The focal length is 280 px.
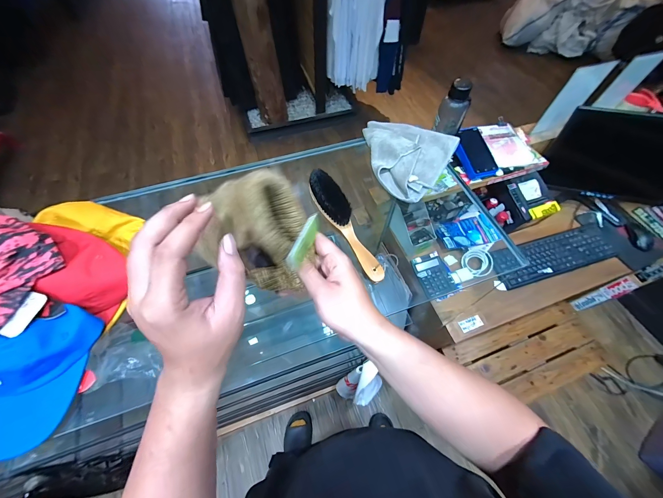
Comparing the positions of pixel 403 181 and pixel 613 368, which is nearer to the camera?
pixel 403 181

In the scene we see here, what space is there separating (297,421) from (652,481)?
1700mm

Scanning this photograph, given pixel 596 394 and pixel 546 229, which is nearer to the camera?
pixel 546 229

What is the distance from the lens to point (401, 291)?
1.012 metres

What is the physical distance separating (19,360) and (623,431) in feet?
7.722

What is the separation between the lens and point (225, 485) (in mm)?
1303

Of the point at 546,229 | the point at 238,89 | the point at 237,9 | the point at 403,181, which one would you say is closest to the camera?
the point at 403,181

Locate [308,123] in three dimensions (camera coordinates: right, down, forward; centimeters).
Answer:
(-22.0, -119.4, 267.0)

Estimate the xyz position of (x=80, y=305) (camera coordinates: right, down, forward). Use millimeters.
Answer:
(-351, 79, 391)

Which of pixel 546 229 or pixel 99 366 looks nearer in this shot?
pixel 99 366

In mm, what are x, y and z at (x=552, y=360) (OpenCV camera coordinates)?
(853, 431, 1084)

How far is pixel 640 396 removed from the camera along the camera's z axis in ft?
5.009

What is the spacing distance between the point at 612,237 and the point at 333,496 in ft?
4.319

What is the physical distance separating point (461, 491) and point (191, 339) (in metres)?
0.298

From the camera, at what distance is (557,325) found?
116.9cm

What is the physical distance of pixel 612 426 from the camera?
57.80 inches

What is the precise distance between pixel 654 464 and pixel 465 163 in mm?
1790

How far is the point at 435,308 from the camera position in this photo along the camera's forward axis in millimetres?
882

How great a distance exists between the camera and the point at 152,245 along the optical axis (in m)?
0.221

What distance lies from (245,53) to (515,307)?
2388 mm

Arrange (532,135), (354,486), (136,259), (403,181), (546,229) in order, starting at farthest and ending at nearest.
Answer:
(546,229) → (532,135) → (403,181) → (354,486) → (136,259)

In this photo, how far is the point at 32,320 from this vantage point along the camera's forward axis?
0.355m

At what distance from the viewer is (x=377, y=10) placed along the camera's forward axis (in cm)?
197.5
